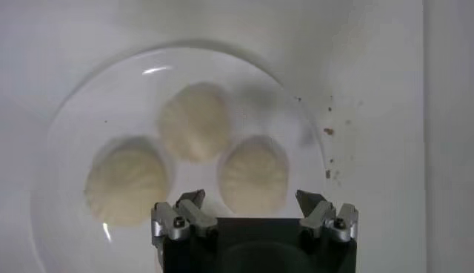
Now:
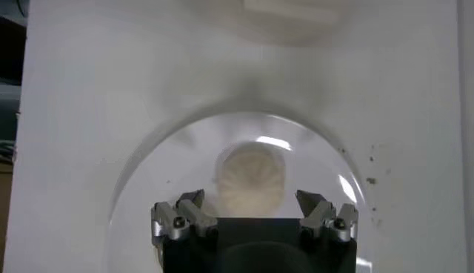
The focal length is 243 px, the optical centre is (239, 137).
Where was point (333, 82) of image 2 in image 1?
[289, 27]
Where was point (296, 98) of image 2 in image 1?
[248, 42]
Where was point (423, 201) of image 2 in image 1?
[384, 155]
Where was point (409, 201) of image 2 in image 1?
[370, 155]
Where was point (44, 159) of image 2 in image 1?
out of view
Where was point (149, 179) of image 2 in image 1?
[80, 121]
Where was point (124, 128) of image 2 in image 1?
[54, 68]
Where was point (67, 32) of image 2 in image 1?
out of view
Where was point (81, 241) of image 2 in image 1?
[1, 190]
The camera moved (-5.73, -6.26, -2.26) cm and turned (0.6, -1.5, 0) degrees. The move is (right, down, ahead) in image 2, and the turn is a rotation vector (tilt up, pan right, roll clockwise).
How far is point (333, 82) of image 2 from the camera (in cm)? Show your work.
Match in image 1: (289, 27)
Lens distortion: small
With the camera's turn undone = (289, 27) rotated by (-0.6, 1.5, 0) degrees = (295, 29)
Disparity in y = 29 - 82 = -53 px
Pixels from centre = 29 - 137 = -108 px
Depth = (focal length × move down - pixels from centre × move ahead) / disparity = (243 × (-6.26) - (-108) × (-2.26)) / (-53) = (-1521.18 - 244.08) / (-53) = -1765.26 / (-53) = 33.3 cm
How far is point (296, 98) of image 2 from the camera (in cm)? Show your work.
Match in image 1: (248, 42)
Lens distortion: small
With the camera's turn undone = (248, 42) rotated by (-0.6, 1.5, 0) degrees = (254, 45)
Disparity in y = 45 - 98 = -53 px
Pixels from centre = 45 - 137 = -92 px
Depth = (focal length × move down - pixels from centre × move ahead) / disparity = (243 × (-6.26) - (-92) × (-2.26)) / (-53) = (-1521.18 - 207.92) / (-53) = -1729.1 / (-53) = 32.6 cm
